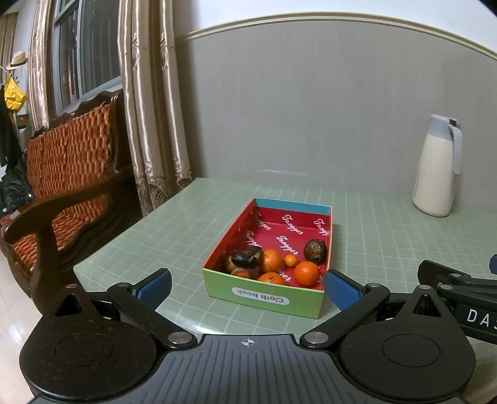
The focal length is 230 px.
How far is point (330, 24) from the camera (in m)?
0.471
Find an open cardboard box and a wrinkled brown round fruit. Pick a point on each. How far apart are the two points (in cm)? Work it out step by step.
Open cardboard box: pixel (220, 247), depth ~ 35.7 cm
Wrinkled brown round fruit: pixel (314, 251), depth ~ 36.7 cm
Difference in the image plane ~ 15.3 cm
Depth difference = 36.7 - 35.7 = 1.0 cm
Total distance = sqrt(difference in the image plane**2 + depth difference**2) = sqrt(15.3**2 + 1.0**2) = 15.3 cm
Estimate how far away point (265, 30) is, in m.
0.548
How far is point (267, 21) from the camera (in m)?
0.529
